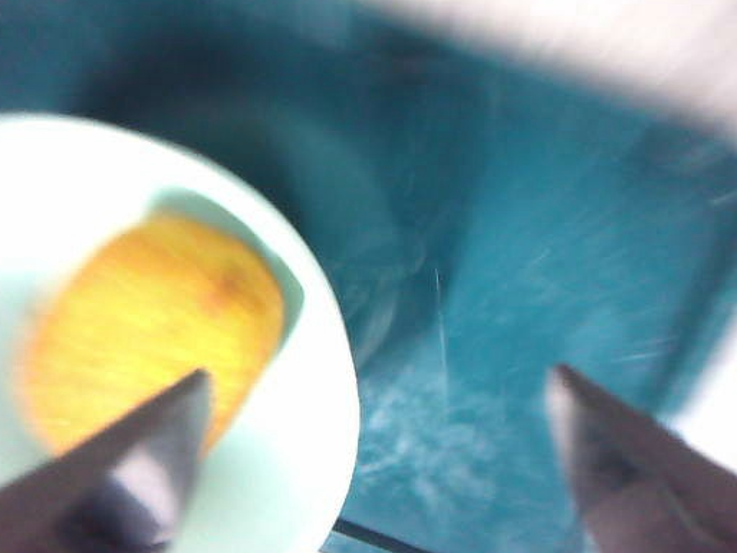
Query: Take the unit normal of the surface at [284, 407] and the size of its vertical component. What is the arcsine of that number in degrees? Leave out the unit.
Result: 71
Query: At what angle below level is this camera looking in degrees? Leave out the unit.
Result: 70
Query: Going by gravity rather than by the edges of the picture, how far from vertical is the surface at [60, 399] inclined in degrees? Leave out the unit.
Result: 77
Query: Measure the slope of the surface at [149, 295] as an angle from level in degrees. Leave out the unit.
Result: 25
